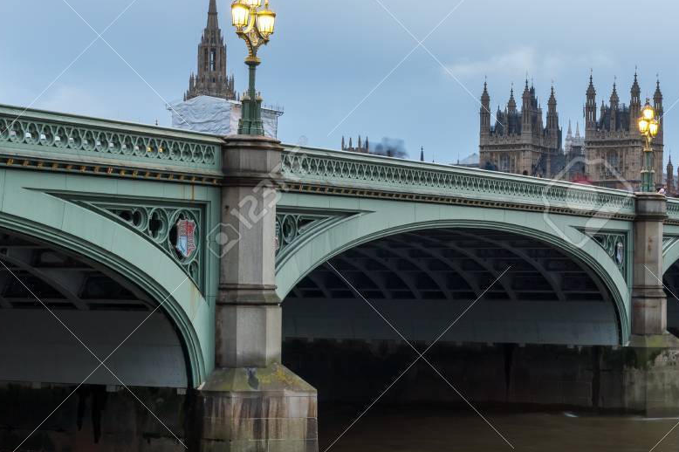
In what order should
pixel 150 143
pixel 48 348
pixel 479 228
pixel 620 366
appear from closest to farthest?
pixel 150 143 < pixel 48 348 < pixel 479 228 < pixel 620 366

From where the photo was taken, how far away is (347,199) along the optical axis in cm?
2685

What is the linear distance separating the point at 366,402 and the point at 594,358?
829cm

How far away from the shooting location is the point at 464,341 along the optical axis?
44448 millimetres

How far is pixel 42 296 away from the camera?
85.3 ft

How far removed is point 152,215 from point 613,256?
2077cm

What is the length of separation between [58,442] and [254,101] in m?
7.43

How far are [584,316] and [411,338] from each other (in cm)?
613

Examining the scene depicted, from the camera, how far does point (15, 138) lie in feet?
65.5

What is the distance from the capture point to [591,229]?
38.2 m

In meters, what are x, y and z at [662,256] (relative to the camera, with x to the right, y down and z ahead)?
(10.09, 0.95, 42.69)

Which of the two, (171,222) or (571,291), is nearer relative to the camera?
(171,222)

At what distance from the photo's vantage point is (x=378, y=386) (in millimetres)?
45678

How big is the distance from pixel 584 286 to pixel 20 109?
24.7 metres

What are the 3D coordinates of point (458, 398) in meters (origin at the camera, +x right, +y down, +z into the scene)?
(3.86, 5.58, 44.85)

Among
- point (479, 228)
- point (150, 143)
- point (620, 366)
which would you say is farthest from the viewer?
point (620, 366)

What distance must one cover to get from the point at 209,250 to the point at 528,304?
71.8 ft

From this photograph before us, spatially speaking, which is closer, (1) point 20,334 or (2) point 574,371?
(1) point 20,334

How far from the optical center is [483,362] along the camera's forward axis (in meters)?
44.4

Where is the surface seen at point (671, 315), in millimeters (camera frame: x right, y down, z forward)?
(15158, 4102, 62521)

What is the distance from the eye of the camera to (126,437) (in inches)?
975

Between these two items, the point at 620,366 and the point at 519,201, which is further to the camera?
the point at 620,366

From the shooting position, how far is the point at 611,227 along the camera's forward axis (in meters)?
39.4
